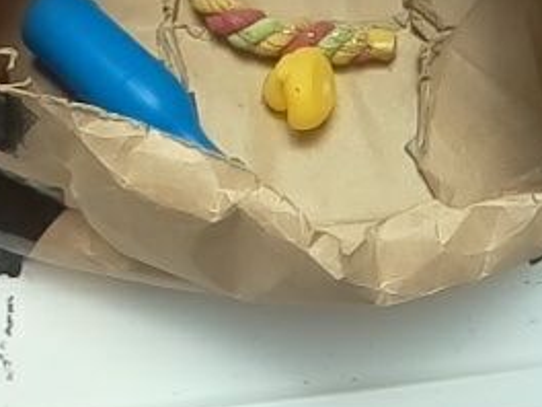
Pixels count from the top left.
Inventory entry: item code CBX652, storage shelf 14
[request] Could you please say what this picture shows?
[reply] It shows a crumpled brown paper bag or liner on a white surface, holding a blue bottle-like object, a small yellow rubber-duck-like toy and a colourful twisted rope-like item.
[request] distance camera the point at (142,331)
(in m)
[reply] about 0.297 m
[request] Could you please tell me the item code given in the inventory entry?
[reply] The item code is CBX652.
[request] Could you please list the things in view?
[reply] Blue bottle-like object, yellow duck-like toy, multicoloured twisted item, brown paper container, white surface
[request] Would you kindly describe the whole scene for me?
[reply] An open, crumpled brown paper container sits on a white surface. Inside it are a smooth blue object shaped like a bottle, a small yellow toy that looks like a duck, and a twisted piece in yellow, pink and green. Some black material is visible at the left edge, with dark handwriting on the white surface below it.
